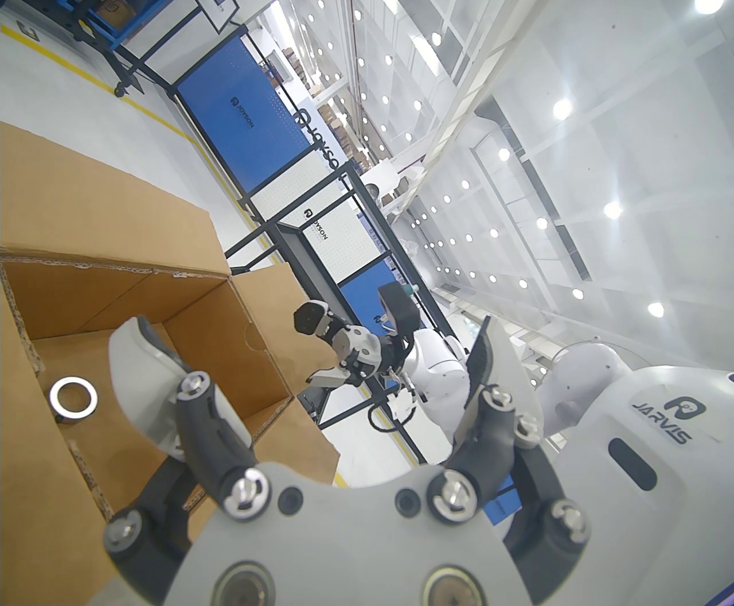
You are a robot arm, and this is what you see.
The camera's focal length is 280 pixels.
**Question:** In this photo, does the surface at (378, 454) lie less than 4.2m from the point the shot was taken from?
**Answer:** yes

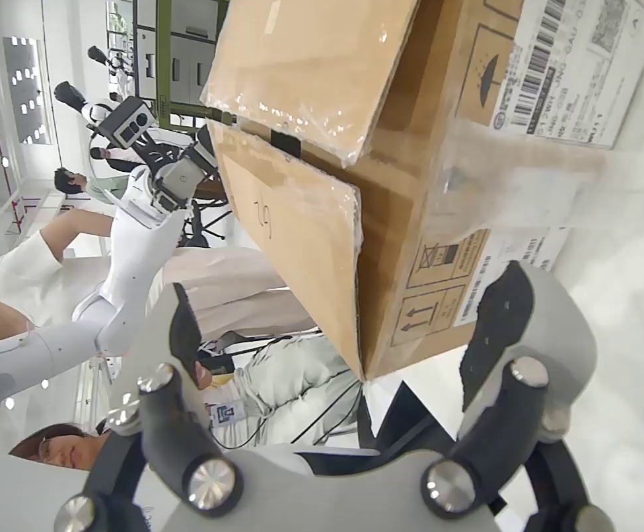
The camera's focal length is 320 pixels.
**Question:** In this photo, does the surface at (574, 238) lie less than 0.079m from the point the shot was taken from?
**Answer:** no

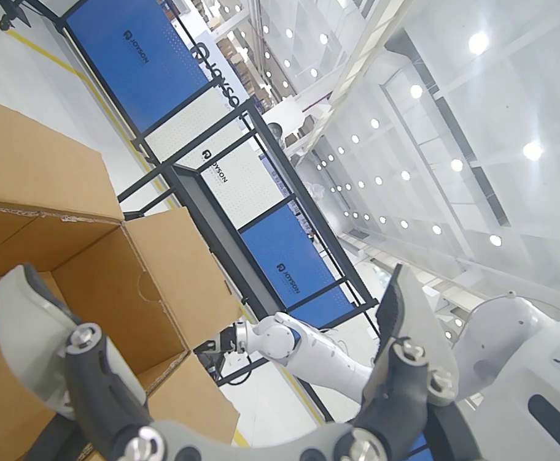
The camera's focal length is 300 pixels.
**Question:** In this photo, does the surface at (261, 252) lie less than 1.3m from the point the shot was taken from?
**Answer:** no

